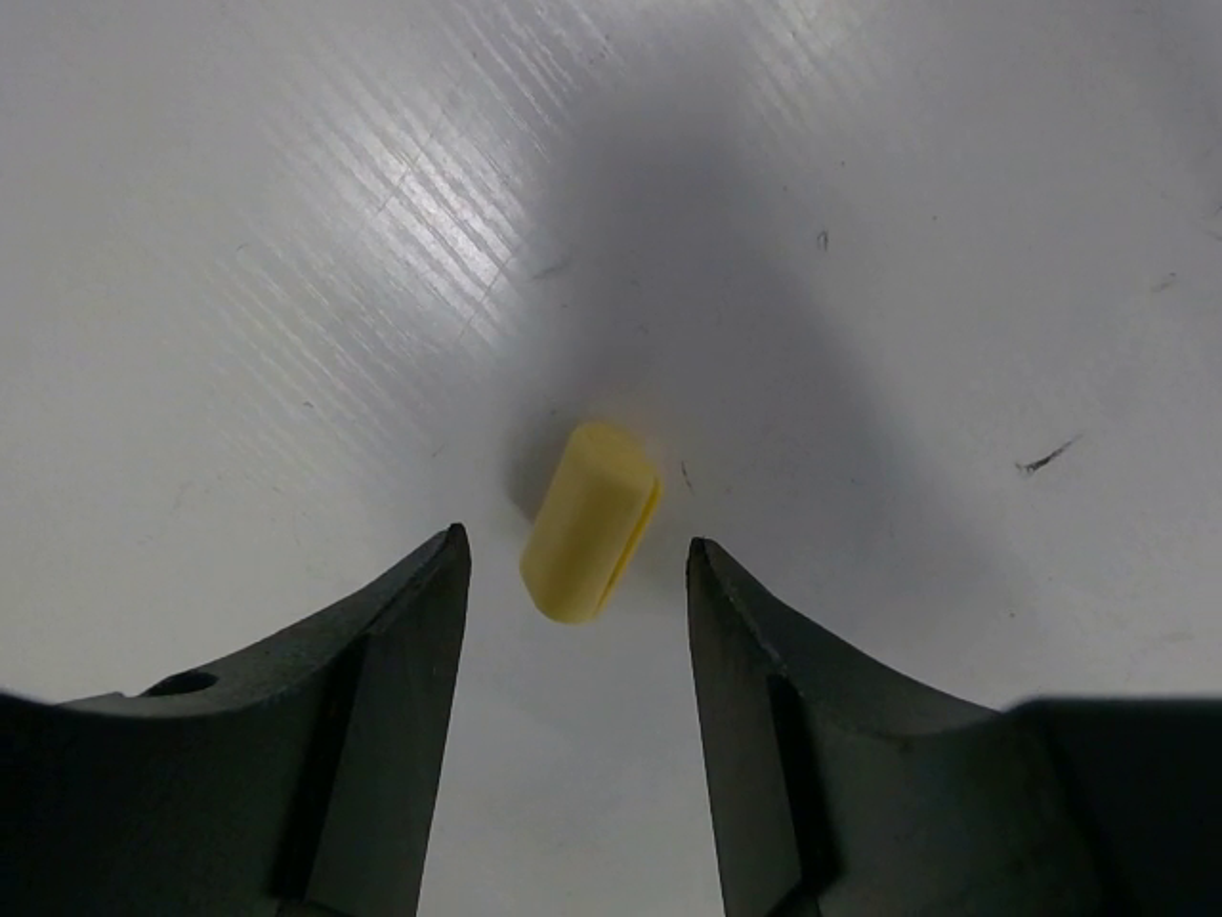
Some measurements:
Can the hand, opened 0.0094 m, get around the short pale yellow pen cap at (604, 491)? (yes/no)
No.
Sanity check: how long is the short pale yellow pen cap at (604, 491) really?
Roughly 4.4 cm.
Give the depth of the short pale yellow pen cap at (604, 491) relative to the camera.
Roughly 15.3 cm.
